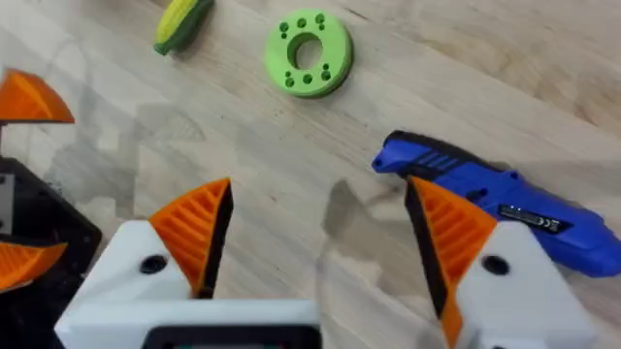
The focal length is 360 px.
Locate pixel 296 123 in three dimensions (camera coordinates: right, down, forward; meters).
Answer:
(-0.020, -0.049, 0.379)

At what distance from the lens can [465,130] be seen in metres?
0.328

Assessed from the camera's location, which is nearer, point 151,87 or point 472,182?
point 472,182

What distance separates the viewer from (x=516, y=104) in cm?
31.6

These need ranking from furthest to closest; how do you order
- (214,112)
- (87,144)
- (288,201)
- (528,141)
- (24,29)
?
(24,29) → (87,144) → (214,112) → (288,201) → (528,141)

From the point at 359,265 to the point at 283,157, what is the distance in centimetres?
13.7

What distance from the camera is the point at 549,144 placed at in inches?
12.12

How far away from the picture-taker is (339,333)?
0.364 metres

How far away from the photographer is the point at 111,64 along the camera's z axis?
456mm

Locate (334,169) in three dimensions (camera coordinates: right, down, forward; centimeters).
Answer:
(2.0, 0.0, 36.6)

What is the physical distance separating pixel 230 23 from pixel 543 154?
346 millimetres

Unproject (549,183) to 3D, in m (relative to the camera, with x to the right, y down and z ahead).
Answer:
(0.204, 0.013, 0.308)

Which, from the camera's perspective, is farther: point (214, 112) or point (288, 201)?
point (214, 112)

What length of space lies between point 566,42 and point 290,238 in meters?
0.313

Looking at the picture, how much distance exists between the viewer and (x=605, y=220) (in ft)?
0.968

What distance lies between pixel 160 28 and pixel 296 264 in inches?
11.86

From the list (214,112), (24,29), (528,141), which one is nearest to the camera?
(528,141)

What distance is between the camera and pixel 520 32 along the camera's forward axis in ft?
1.033

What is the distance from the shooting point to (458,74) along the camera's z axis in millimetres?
330

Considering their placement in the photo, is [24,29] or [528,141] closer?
[528,141]

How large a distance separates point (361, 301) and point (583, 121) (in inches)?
10.10

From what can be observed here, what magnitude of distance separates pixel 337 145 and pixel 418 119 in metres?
0.084

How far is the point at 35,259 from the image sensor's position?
25.7 cm
